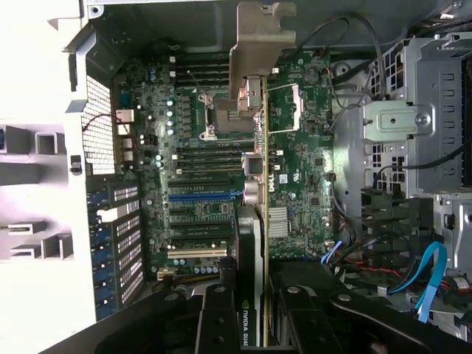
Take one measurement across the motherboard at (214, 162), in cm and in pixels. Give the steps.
Real size ≈ 30.1 cm
Edges: (125, 167), (332, 157)
Size in the image = √((332 - 125)² + (167 - 157)²) = 207 px
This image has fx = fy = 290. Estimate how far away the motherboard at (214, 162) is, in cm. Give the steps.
Depth = focal length · real size / size in the image = 290 · 30.1 / 207 = 42.2 cm
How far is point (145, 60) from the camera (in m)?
0.42
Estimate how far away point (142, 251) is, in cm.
42.7
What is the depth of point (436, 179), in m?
0.35
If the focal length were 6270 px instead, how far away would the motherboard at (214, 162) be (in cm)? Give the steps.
Depth = focal length · real size / size in the image = 6270 · 30.1 / 207 = 911.7 cm
